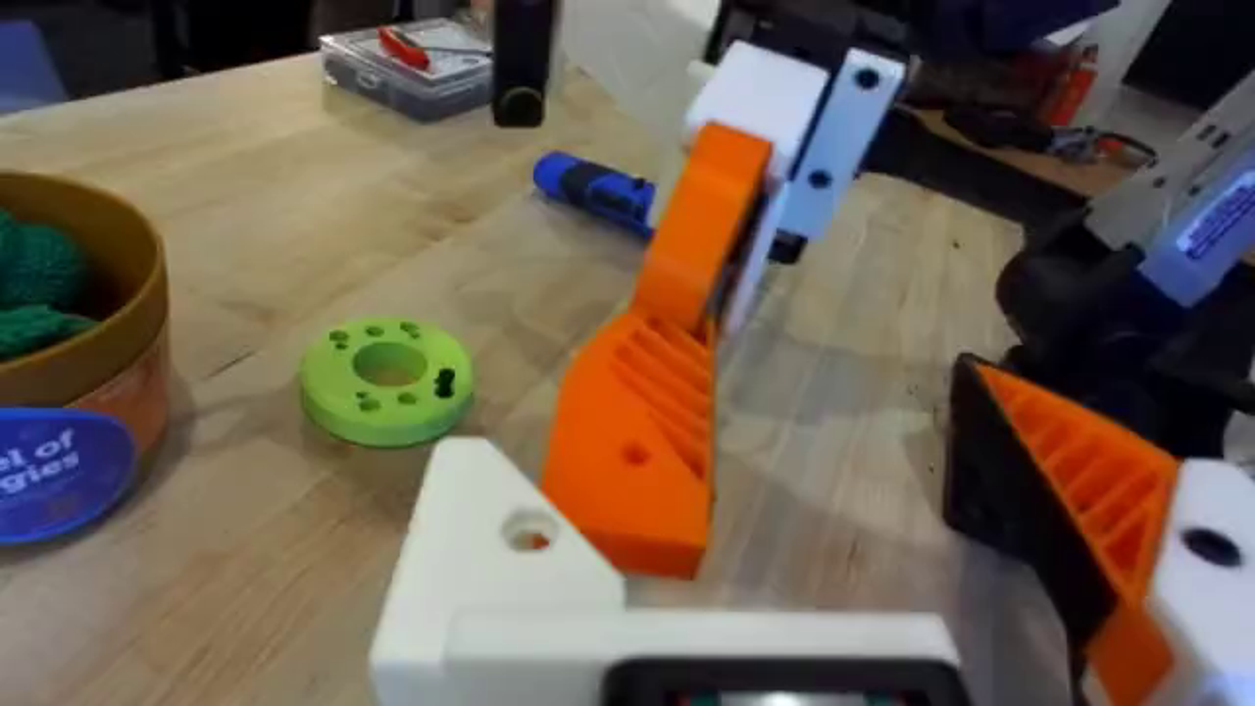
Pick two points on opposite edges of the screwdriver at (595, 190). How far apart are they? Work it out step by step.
Real span ≈ 4.1 cm
Opposite edges: (586, 213), (605, 168)
Apparent span = √((605 - 586)² + (213 - 168)²) = 49 px
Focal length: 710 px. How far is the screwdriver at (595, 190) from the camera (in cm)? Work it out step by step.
Depth = focal length × real span / apparent span = 710 × 4.1 / 49 = 59.4 cm
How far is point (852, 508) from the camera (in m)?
0.411
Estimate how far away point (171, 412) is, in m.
0.347
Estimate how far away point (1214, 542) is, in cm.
11.0
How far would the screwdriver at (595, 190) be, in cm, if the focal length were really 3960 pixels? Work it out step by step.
Depth = focal length × real span / apparent span = 3960 × 4.1 / 49 = 331.3 cm
